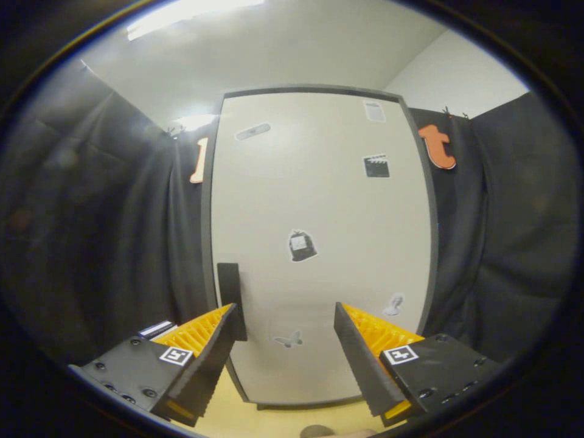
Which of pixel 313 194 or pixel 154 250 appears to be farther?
pixel 154 250

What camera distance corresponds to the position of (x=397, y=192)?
0.885 feet

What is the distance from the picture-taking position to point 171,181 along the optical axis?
915mm

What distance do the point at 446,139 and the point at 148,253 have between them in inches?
59.91

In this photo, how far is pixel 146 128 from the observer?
2.293ft

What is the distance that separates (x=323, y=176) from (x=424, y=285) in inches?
10.12

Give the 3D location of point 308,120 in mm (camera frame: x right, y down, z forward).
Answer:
(25, -180, 282)

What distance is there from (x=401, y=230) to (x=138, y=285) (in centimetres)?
95.2

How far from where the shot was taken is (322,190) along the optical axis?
270 mm

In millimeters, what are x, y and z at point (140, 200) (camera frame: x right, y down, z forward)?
(-689, -106, 717)

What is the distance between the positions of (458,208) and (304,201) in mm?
803

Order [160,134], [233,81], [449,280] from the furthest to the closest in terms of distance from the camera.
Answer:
[233,81], [160,134], [449,280]

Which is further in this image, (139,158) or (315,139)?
(139,158)

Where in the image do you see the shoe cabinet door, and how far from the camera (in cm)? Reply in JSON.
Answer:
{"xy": [319, 243], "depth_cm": 26.3}

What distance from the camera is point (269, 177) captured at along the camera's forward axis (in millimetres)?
273

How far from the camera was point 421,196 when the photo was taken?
269 millimetres

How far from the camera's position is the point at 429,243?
261 millimetres

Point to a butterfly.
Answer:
(286, 342)

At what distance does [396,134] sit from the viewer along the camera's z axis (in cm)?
28.0
